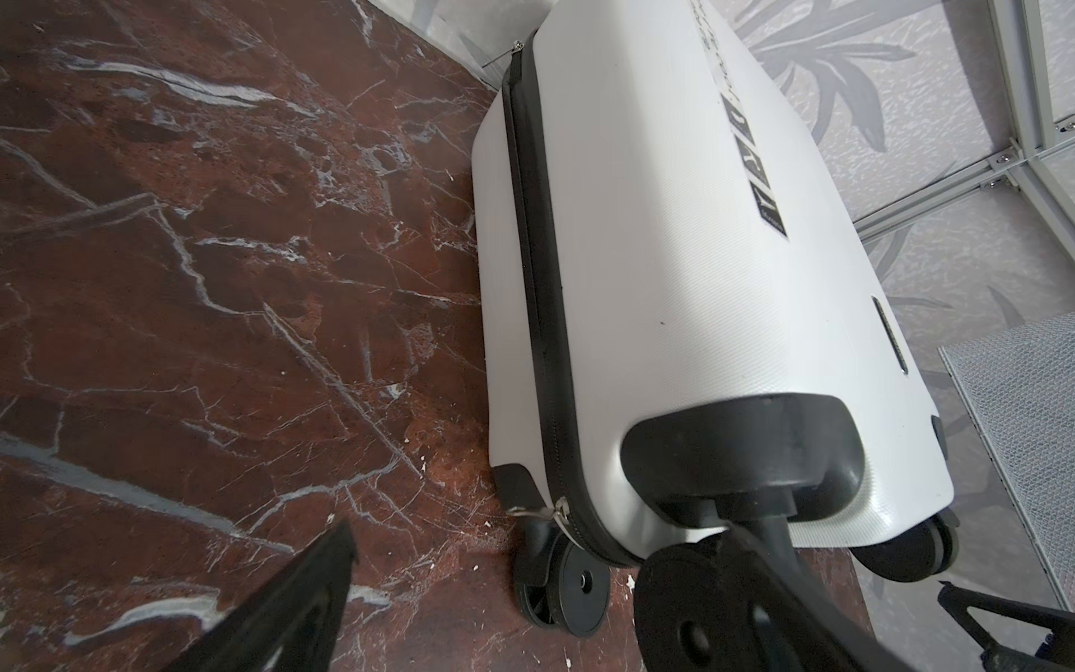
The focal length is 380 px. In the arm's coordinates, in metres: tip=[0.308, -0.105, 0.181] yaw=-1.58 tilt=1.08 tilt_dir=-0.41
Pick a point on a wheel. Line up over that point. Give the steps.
Wheel: pixel (573, 582)
Where the gripper would land: (354, 550)
Offset right in the picture ≈ 0.123 m
Offset up in the picture ≈ -0.018 m
Picture right, in the arm's axes = (cos(yaw), sin(yaw)) = (cos(-1.58), sin(-1.58)) = (-0.009, -1.000)
Picture up, in the arm's axes = (-sin(yaw), cos(yaw)) = (1.000, -0.009)
Move = offset right × picture right + offset up × picture up = 0.123 × (-0.009, -1.000) + (-0.018) × (1.000, -0.009) = (-0.019, -0.123) m
Target = tip + move = (0.308, -0.105) + (-0.019, -0.123) = (0.289, -0.228) m
Distance to move = √((-0.019)² + (-0.123)²) = 0.124 m
Lined up before the move (within 0.02 m)? 0.124 ≥ 0.02, so no
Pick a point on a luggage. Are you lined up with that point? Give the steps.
Luggage: pixel (669, 262)
Where the gripper would land: (354, 550)
Offset right in the picture ≈ 0.059 m
Offset up in the picture ≈ 0.101 m
Picture right, in the arm's axes = (cos(yaw), sin(yaw)) = (cos(-1.58), sin(-1.58)) = (-0.009, -1.000)
Picture up, in the arm's axes = (-sin(yaw), cos(yaw)) = (1.000, -0.009)
Move = offset right × picture right + offset up × picture up = 0.059 × (-0.009, -1.000) + 0.101 × (1.000, -0.009) = (0.100, -0.060) m
Target = tip + move = (0.308, -0.105) + (0.100, -0.060) = (0.408, -0.165) m
Distance to move = √(0.100² + (-0.060)²) = 0.117 m
Lined up (within 0.02 m)? 0.117 ≥ 0.02, so no
